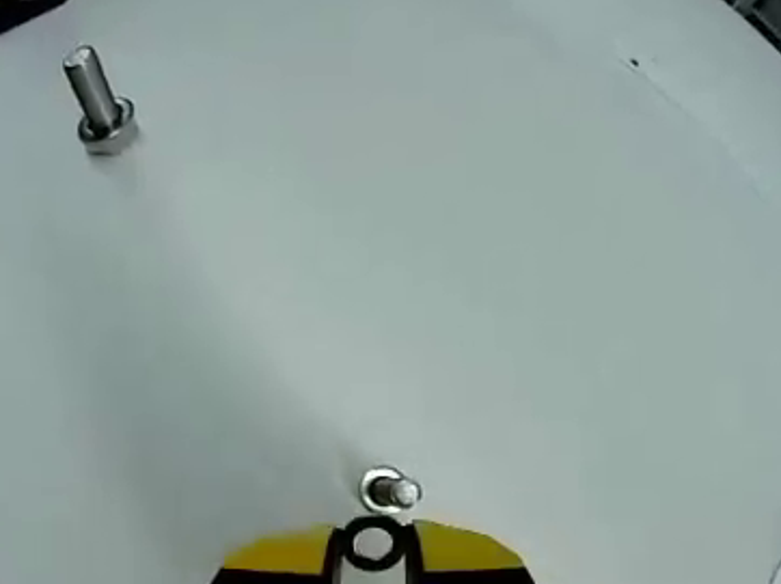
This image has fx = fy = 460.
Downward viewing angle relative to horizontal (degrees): 65
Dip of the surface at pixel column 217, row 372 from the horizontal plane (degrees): 0
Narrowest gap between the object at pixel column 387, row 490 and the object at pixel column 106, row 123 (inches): 8.7
